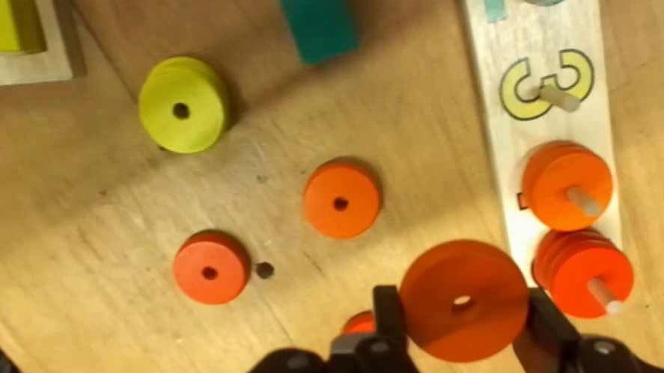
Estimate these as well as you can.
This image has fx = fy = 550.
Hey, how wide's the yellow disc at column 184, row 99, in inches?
about 1.5 in
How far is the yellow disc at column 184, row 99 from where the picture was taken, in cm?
about 23.0 cm
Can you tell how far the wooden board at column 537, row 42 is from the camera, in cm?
about 23.4 cm
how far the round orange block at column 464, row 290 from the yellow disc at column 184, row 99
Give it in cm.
about 14.8 cm
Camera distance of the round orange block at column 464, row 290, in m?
about 0.156 m
